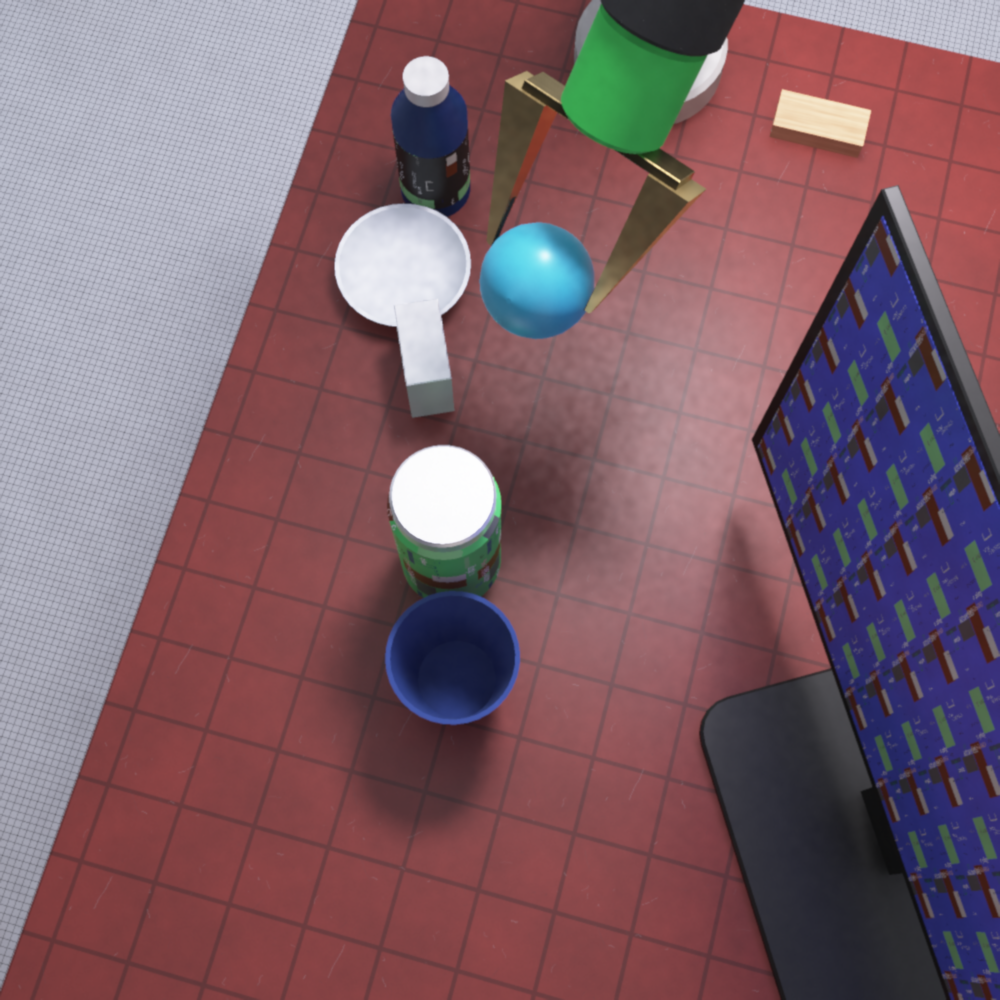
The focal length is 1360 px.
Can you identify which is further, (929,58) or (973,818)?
(929,58)

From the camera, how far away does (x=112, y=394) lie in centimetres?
185.2

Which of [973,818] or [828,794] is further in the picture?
[828,794]

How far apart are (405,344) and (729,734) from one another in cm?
34.2

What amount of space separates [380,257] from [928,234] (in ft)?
1.354

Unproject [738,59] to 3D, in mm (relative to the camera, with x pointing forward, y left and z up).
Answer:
(1070, -188, 347)

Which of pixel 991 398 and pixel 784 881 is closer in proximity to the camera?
pixel 784 881

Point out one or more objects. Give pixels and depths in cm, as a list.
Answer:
- jar [446, 521]: 79.9 cm
- bowl [401, 261]: 101.3 cm

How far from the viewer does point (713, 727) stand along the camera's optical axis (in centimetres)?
90.5

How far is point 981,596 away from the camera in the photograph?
0.596m

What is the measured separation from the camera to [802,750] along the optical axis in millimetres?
900

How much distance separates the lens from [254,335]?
1.000 meters

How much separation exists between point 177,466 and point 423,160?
3.180 feet

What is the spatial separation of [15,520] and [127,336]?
0.964 feet

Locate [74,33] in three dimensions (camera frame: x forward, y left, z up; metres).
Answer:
(2.023, 0.633, 0.695)

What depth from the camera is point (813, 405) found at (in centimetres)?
75.3

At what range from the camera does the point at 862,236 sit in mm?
624

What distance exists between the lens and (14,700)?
1728mm
